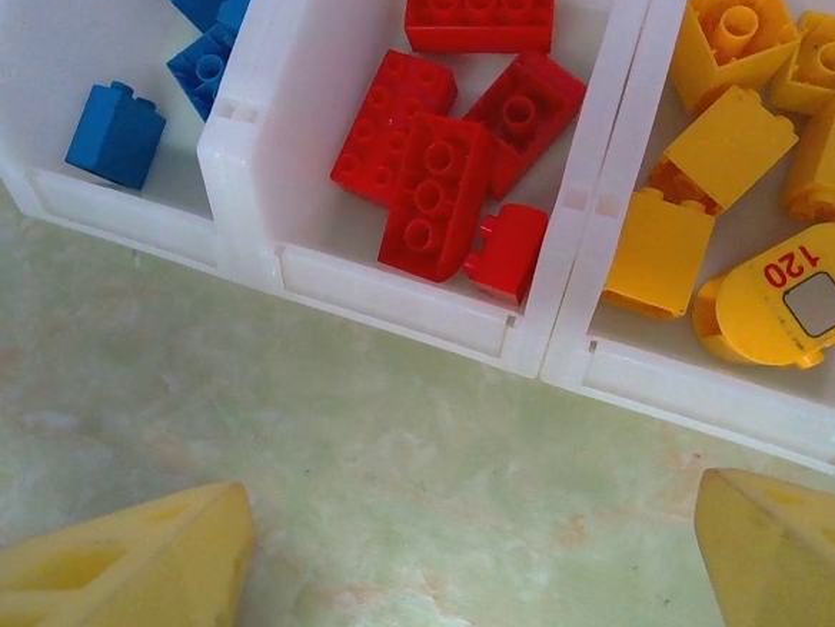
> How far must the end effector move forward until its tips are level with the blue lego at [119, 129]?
19.0 centimetres
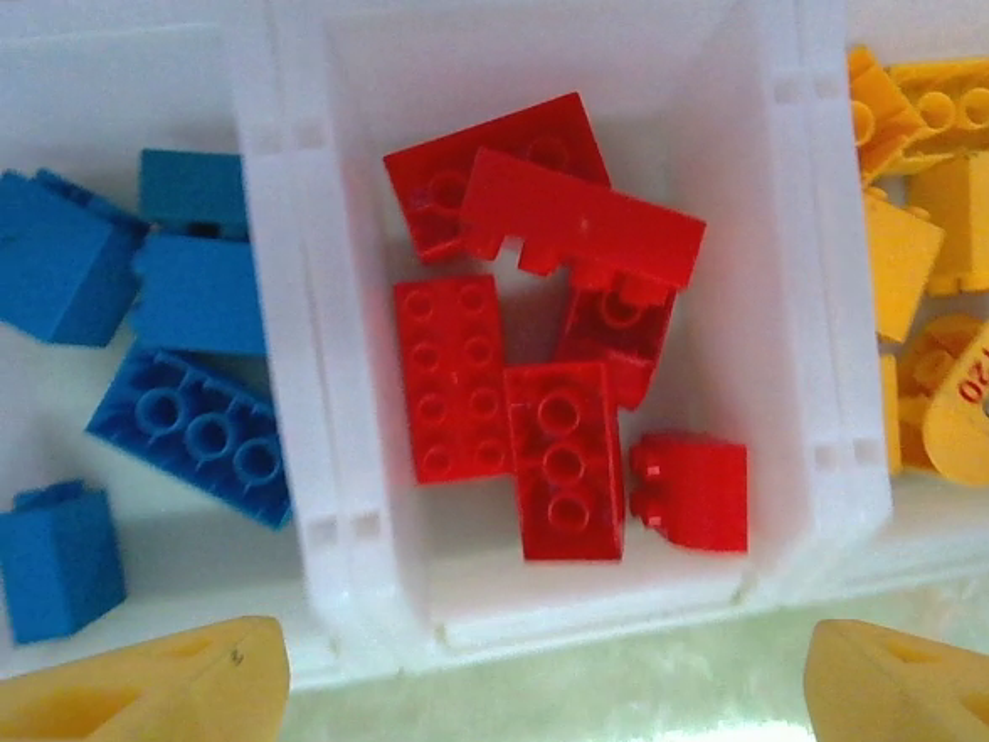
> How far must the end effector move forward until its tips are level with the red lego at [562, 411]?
11.1 centimetres
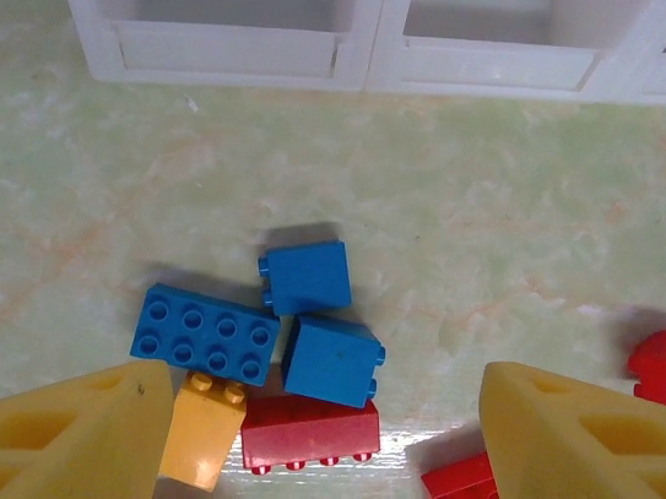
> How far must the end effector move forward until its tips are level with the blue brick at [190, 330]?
9.5 centimetres
